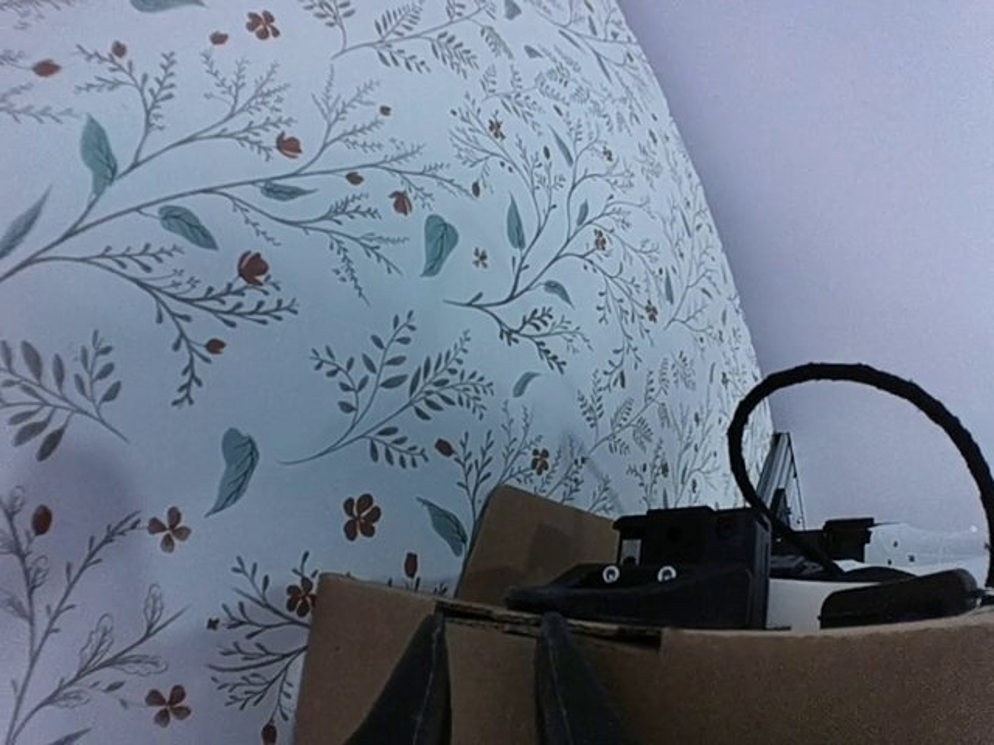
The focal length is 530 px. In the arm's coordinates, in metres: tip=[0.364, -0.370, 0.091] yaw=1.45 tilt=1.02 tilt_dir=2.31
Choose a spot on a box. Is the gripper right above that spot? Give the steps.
Box: pixel (688, 683)
Where the gripper would land: (286, 579)
Gap right in the image: about 0.010 m
Gap up in the image: about -0.006 m
Image right, in the arm's axes = (cos(yaw), sin(yaw)) = (cos(1.45), sin(1.45)) = (0.121, 0.993)
Image up, in the arm's axes = (-sin(yaw), cos(yaw)) = (-0.993, 0.121)
Move = gap right * image right + gap up * image up = 0.010 * (0.121, 0.993) + (-0.006) * (-0.993, 0.121) = (0.007, 0.009) m
Goal = tip + move = (0.364, -0.370) + (0.007, 0.009) = (0.371, -0.361) m
Distance to move = sqrt(0.007^2 + 0.009^2) = 0.011 m
Lined up (within 0.02 m)? 0.011 < 0.02, so yes
